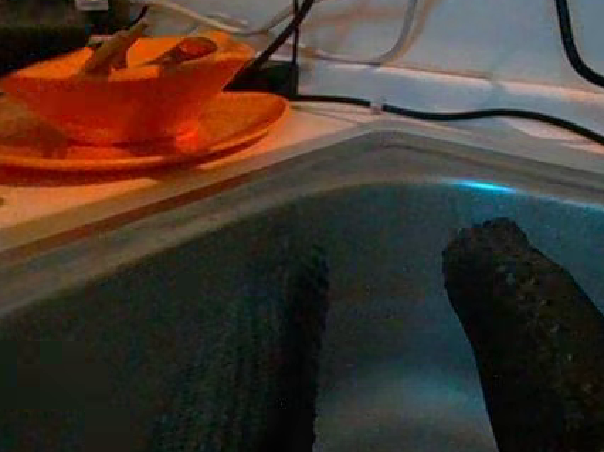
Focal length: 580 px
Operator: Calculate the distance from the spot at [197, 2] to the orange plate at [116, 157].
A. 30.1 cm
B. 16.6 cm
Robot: A
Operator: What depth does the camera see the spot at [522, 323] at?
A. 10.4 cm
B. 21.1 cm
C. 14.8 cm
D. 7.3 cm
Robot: D
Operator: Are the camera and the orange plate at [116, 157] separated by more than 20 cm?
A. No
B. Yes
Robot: B
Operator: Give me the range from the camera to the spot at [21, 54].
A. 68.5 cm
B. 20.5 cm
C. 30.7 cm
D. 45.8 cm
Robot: B
